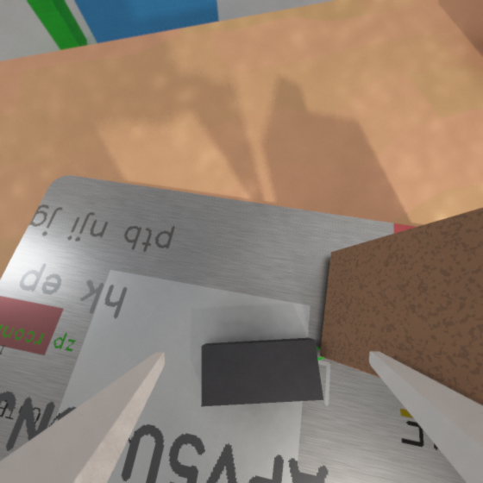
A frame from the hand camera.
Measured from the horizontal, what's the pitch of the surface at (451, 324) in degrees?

approximately 70 degrees

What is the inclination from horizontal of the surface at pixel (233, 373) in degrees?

approximately 0 degrees

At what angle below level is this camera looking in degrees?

approximately 71 degrees

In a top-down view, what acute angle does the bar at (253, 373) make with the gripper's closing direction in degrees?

approximately 3 degrees

